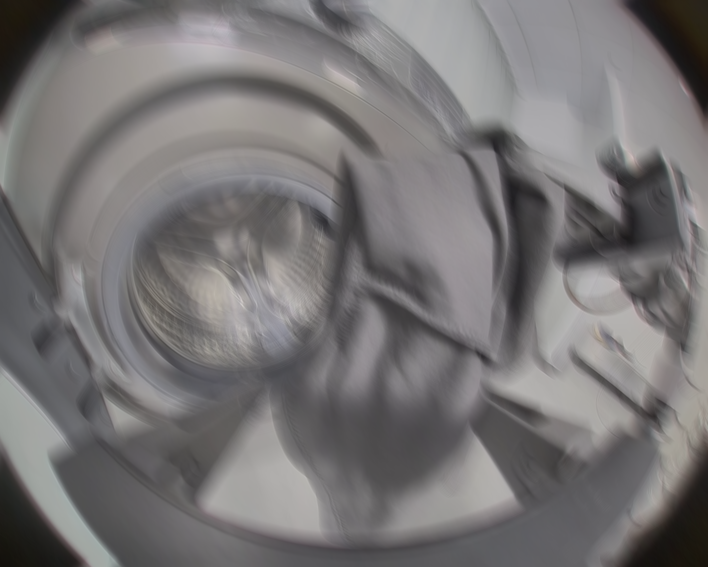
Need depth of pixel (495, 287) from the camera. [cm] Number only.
6.2
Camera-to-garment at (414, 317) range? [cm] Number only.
6.5
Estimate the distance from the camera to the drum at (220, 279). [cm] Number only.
42.0
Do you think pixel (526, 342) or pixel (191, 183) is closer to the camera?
pixel (526, 342)
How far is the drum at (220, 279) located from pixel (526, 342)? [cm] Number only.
54.3
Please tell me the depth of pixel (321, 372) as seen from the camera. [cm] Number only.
8.4
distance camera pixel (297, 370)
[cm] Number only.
31.1
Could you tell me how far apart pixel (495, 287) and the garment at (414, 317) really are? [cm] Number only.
3.3
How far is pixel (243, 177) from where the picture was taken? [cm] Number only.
12.9
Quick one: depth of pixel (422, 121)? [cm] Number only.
18.4
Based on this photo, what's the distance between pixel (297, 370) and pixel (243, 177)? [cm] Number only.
30.0
